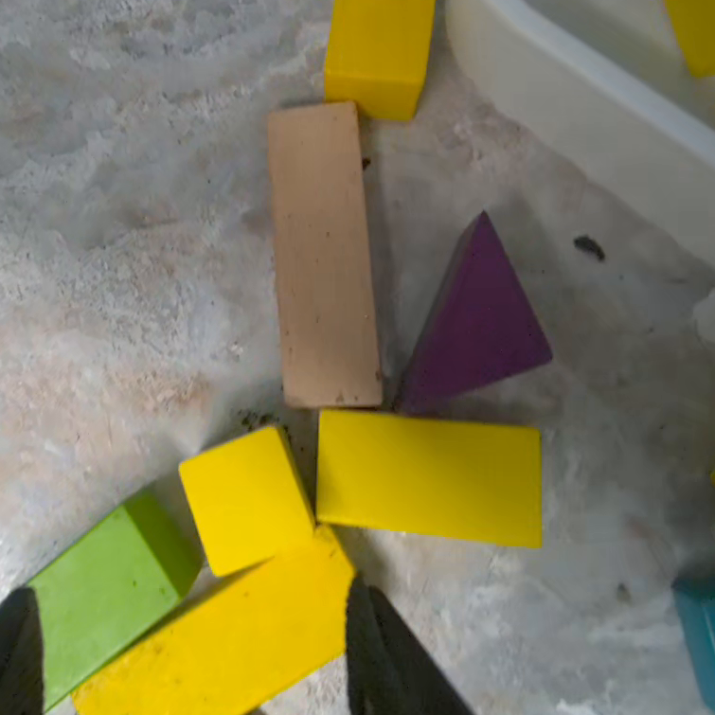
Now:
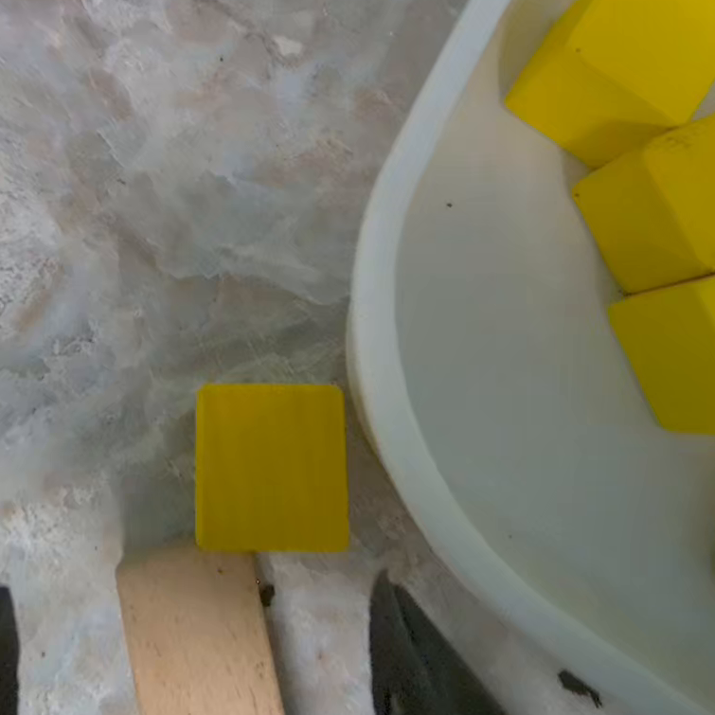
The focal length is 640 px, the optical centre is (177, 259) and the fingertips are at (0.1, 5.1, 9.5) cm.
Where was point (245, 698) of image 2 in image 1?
[341, 193]
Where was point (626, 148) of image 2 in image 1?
out of view
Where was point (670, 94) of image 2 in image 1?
out of view
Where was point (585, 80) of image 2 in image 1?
out of view
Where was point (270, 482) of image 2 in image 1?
[377, 42]
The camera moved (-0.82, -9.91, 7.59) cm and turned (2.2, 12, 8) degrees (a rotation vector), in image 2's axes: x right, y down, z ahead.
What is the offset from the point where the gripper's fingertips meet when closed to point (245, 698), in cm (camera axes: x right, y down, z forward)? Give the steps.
Same point in image 1: (341, 193)
Lens distortion: small
Without the rotation = (341, 193) rotated by (-2.2, -12, -8) degrees = (195, 207)
Parallax in y = 207 - 698 = -491 px
Pixels from centre = 207 - 259 = -52 px
Depth = (focal length * move down - pixels from centre * move ahead) / parallax = (640 * (-9.91) - (-52) * 7.59) / (-491) = (-6342.4 - (-394.68)) / (-491) = -5947.72 / (-491) = 12.1 cm
Right of the camera: about 1.3 cm
Down from the camera: about 7.8 cm
Offset = (right, down, depth) - fingertips = (1.3, 7.8, 12.1) - (0.1, 5.1, 9.5) = (1.2, 2.7, 2.6) cm
Between the fingers? no
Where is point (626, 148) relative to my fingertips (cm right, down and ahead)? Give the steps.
Same point in image 1: out of view, so can't triangulate
Depth: about 15.0 cm
Right of the camera: about 10.5 cm
Down from the camera: about -2.4 cm
Offset = (right, down, depth) - fingertips = (10.5, -2.4, 15.0) - (0.1, 5.1, 9.5) = (10.4, -7.5, 5.5) cm
Between the fingers? no
